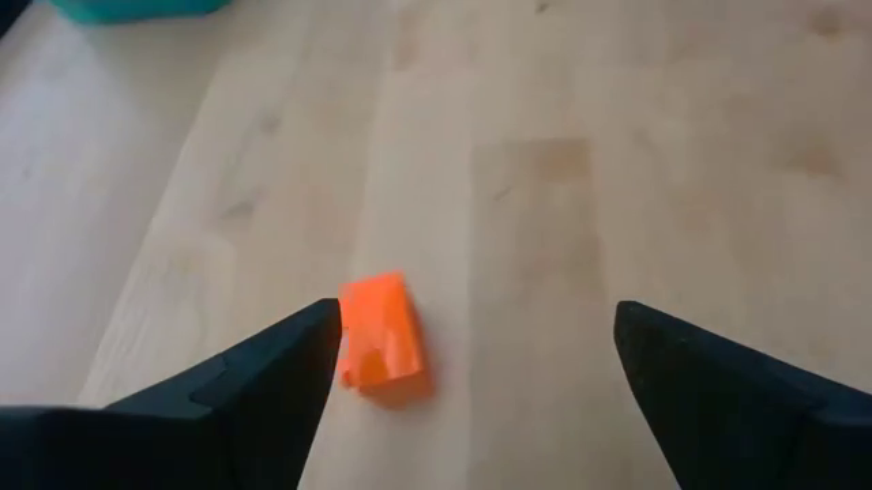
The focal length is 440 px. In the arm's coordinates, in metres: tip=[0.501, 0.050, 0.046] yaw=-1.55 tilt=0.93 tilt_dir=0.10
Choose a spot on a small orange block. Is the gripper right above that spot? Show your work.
Small orange block: pixel (379, 334)
Where the gripper would land: (484, 378)
Gap right in the picture ≈ -0.029 m
Gap up in the picture ≈ 0.006 m
Picture right, in the arm's axes = (cos(yaw), sin(yaw)) = (cos(-1.55), sin(-1.55)) = (0.021, -1.000)
Picture up, in the arm's axes = (-sin(yaw), cos(yaw)) = (1.000, 0.021)
Move = gap right × picture right + gap up × picture up = -0.029 × (0.021, -1.000) + 0.006 × (1.000, 0.021) = (0.005, 0.029) m
New position = tip + move = (0.501, 0.050) + (0.005, 0.029) = (0.506, 0.079) m
Length of the move = √(0.005² + 0.029²) = 0.029 m
Lined up (within 0.02 m)? 0.029 ≥ 0.02, so no
